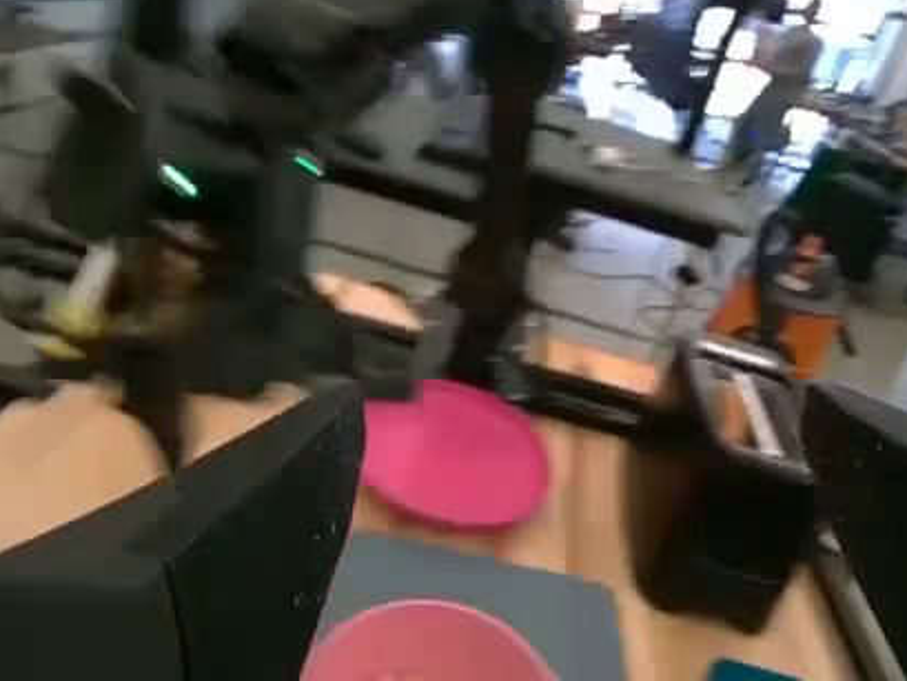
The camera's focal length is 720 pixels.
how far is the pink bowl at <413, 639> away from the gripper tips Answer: 38.0 cm
